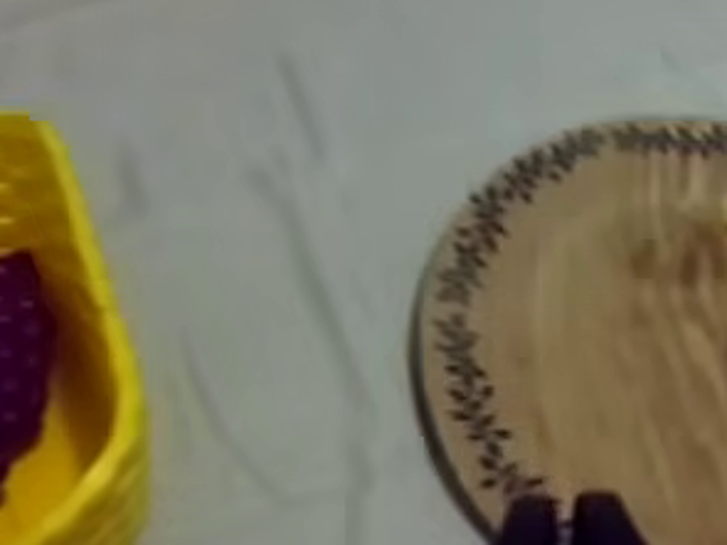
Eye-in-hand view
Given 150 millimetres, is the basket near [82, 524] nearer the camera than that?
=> No
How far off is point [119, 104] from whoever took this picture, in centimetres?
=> Its depth is about 60.5 centimetres.
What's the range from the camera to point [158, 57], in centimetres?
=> The depth is 62.7 centimetres.
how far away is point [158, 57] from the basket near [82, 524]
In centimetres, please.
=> Approximately 36.8 centimetres.
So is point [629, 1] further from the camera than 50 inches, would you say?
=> No
